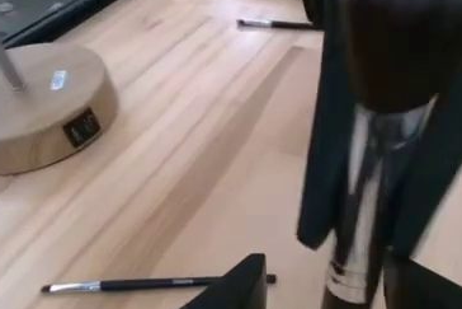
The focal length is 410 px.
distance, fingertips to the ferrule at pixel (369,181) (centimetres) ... 4
